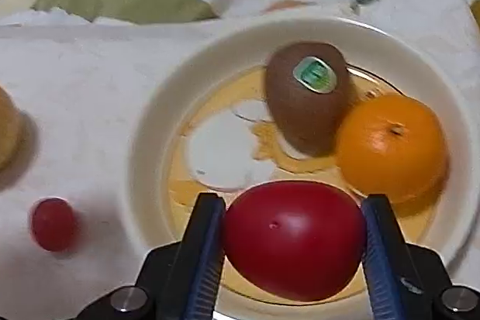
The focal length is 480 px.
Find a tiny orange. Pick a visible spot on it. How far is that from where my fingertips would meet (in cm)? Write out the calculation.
Where the fingertips would meet: at (292, 221), depth ≈ 12.9 cm
Tiny orange: at (388, 142), depth ≈ 22.9 cm
Ahead = object depth - fingertip depth = 22.9 - 12.9 = 10.0 cm
Right of the fingertips ≈ 4.8 cm
Down from the fingertips ≈ -1.1 cm
Distance = sqrt(ahead^2 + right^2 + down^2) = sqrt(10.0^2 + 4.8^2 + (-1.1)^2) = 11.1 cm
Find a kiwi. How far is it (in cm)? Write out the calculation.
Location: (307, 87)
Edges: (309, 42), (309, 154)
Size in the image = 154 - 42 = 112 px
Real size ≈ 6.6 cm
Distance = focal length * real size / size in the image = 480 * 6.6 / 112 = 28.3 cm
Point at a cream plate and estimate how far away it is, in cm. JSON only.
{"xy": [195, 135], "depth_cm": 29.8}
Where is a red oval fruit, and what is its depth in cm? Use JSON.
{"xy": [294, 237], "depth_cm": 10.4}
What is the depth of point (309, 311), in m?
0.216
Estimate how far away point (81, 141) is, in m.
0.312
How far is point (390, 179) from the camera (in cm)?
22.8
